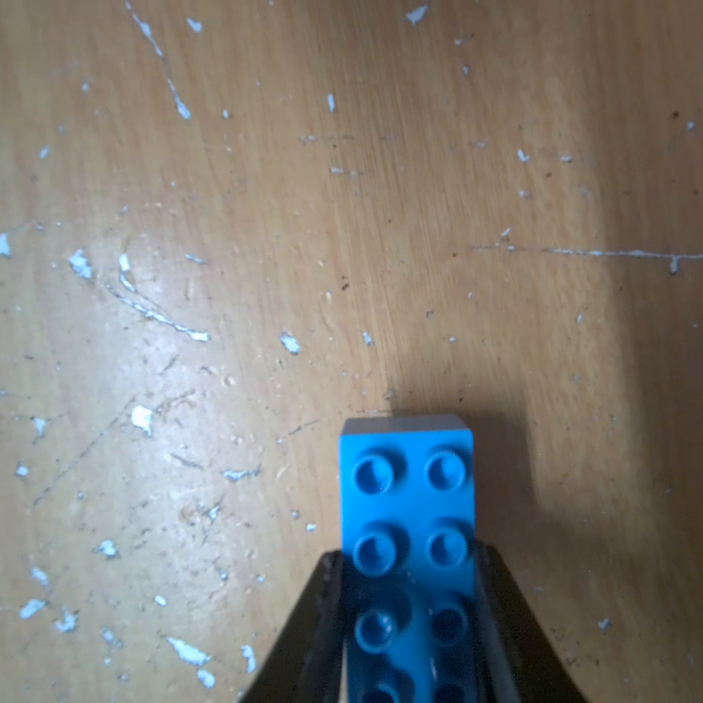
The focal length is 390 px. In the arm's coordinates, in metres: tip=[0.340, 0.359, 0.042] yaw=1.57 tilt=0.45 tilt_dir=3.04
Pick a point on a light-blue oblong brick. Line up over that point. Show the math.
Light-blue oblong brick: at (407, 487)
Spot straight below the gripper: (397, 573)
Error right in the image ≈ 0.001 m
Error up in the image ≈ 0.022 m
Image right, in the arm's axes = (cos(yaw), sin(yaw)) = (cos(1.57), sin(1.57)) = (0.001, 1.000)
Image up, in the arm's axes = (-sin(yaw), cos(yaw)) = (-1.000, 0.001)
Move = error right * image right + error up * image up = 0.001 * (0.001, 1.000) + 0.022 * (-1.000, 0.001) = (-0.022, 0.001) m
Target = tip + move = (0.340, 0.359) + (-0.022, 0.001) = (0.318, 0.360) m
Distance to move = sqrt((-0.022)^2 + 0.001^2) = 0.022 m
Lined up to begin with (within 0.02 m)? 0.022 >= 0.02, so no
